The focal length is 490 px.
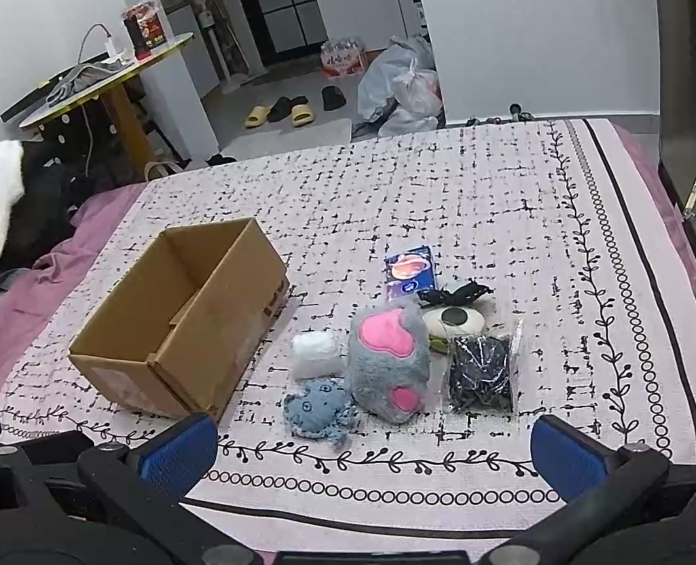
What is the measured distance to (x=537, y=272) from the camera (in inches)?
19.78

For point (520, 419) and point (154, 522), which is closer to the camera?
point (154, 522)

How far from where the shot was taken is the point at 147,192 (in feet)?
3.293

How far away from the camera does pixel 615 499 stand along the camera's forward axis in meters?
0.066

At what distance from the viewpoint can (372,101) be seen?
1947 millimetres

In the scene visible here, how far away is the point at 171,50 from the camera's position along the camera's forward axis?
1106 mm

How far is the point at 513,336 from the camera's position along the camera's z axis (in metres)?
0.426

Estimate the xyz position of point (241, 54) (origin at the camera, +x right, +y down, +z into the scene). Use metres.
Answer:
(-0.827, -1.748, 3.405)

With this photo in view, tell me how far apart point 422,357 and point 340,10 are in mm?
2866

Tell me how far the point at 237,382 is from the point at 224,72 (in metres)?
3.418

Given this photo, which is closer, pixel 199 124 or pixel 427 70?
pixel 427 70

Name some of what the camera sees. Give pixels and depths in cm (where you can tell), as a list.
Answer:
- small blue plush (316,405): 42.0 cm
- blue packet (409,272): 52.6 cm
- clear bag (480,376)
- black bow (469,292): 46.1 cm
- white soft ball (316,353): 44.5 cm

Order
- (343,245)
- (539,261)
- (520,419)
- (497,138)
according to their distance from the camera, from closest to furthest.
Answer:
1. (520,419)
2. (539,261)
3. (343,245)
4. (497,138)

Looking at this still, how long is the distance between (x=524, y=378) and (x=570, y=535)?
366 millimetres

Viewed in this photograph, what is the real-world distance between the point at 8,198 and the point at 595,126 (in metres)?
1.163

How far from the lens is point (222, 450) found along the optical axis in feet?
1.402

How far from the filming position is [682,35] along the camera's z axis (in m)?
0.575

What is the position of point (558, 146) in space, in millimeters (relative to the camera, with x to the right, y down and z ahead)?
(320, -212, 682)
